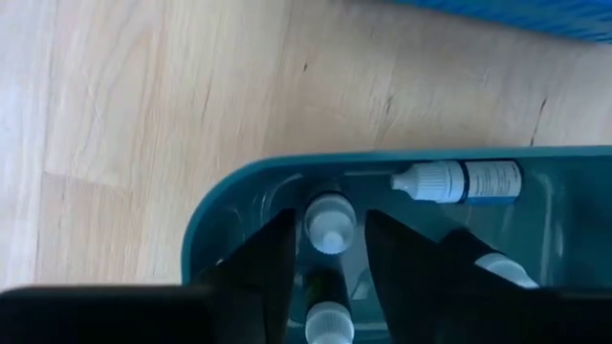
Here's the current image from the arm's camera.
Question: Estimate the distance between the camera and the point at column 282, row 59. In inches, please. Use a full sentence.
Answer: Looking through the camera, the point at column 282, row 59 is about 5.1 inches away.

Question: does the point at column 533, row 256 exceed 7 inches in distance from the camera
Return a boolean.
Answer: False

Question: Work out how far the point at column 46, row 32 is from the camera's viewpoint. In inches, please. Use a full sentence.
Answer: From the lens, the point at column 46, row 32 is about 5.0 inches away.

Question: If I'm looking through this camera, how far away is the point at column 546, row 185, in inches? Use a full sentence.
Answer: The depth at the point at column 546, row 185 is 5.2 inches.

